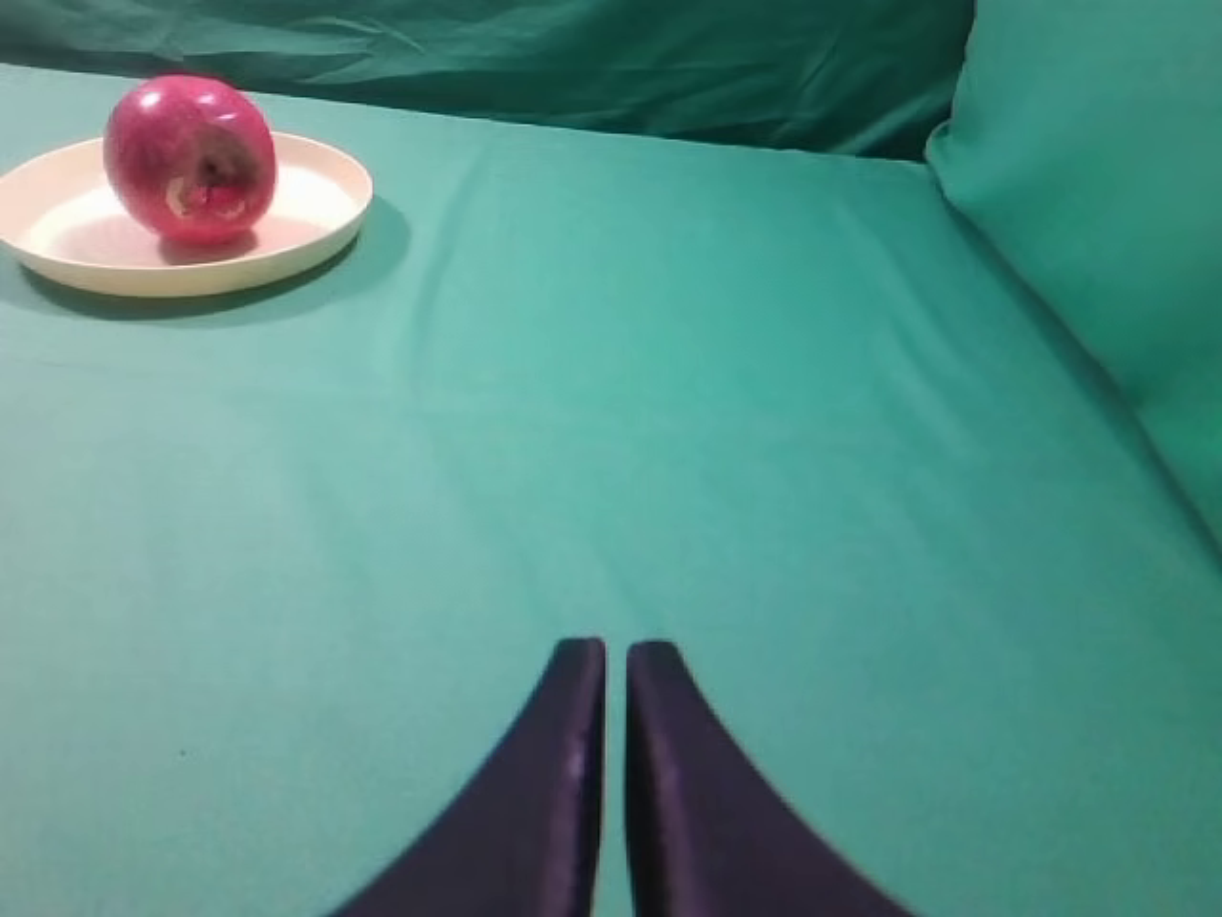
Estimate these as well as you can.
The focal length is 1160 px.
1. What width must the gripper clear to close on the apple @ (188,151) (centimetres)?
about 7 centimetres
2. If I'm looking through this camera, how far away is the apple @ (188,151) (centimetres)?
about 48 centimetres
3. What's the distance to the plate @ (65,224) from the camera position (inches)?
about 20 inches
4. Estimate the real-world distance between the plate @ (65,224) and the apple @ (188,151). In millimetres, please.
about 82 millimetres
